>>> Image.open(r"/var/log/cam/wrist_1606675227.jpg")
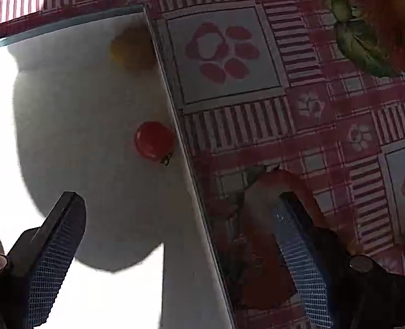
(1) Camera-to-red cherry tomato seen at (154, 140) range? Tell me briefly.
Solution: Somewhere near 18.1 centimetres.
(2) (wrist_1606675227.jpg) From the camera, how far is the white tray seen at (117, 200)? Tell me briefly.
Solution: It's 19.0 centimetres away.
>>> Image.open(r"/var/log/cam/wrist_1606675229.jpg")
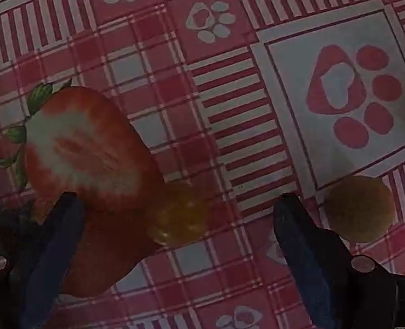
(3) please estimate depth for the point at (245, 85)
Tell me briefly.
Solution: 12.6 centimetres, roughly.
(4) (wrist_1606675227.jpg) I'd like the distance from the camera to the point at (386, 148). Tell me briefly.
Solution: That's 20.7 centimetres.
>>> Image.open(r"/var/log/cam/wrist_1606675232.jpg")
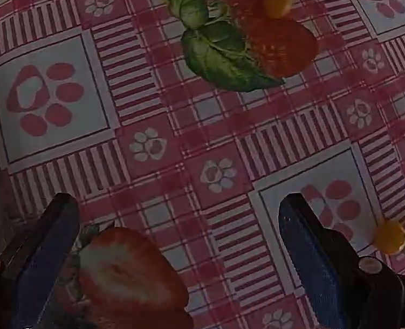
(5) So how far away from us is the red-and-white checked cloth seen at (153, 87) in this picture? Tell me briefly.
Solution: Its depth is about 18.1 centimetres.
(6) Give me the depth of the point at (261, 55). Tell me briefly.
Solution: 19.0 centimetres or so.
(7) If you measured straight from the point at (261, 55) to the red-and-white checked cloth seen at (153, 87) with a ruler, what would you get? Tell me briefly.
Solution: Around 6.7 centimetres.
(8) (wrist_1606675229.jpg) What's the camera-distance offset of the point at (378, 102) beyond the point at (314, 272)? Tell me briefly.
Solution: 4.4 centimetres more distance.
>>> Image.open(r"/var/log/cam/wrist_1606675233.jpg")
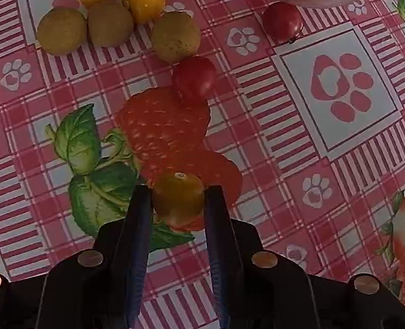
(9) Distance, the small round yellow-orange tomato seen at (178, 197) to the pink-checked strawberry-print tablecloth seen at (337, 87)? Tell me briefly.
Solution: roughly 12.8 centimetres
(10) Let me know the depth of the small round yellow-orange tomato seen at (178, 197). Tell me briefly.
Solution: 11.9 centimetres, roughly.
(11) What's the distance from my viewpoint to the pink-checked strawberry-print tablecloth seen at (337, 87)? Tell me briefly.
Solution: About 18.8 centimetres from the camera.
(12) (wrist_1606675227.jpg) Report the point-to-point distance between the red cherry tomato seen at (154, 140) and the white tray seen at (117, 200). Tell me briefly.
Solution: The distance is about 4.3 centimetres.
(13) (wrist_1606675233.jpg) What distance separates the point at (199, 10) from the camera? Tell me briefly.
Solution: About 18.0 centimetres from the camera.
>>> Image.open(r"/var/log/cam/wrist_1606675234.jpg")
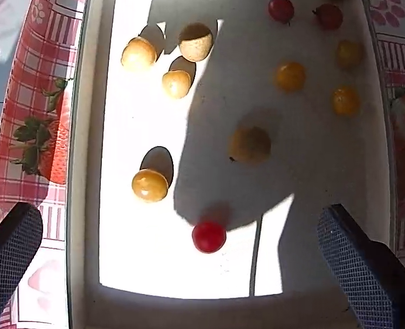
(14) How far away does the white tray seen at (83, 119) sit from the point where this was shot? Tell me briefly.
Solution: 21.6 centimetres, roughly.
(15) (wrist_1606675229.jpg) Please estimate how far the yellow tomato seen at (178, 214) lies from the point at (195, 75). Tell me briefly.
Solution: 5.3 centimetres or so.
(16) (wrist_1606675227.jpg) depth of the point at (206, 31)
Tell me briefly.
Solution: 20.8 centimetres from the camera.
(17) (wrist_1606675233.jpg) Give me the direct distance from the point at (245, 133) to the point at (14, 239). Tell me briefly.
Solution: The distance is about 13.3 centimetres.
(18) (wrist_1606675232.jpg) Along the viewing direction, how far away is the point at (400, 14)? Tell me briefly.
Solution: The depth is 20.7 centimetres.
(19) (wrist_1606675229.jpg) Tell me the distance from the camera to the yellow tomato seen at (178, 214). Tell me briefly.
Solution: Somewhere near 11.2 centimetres.
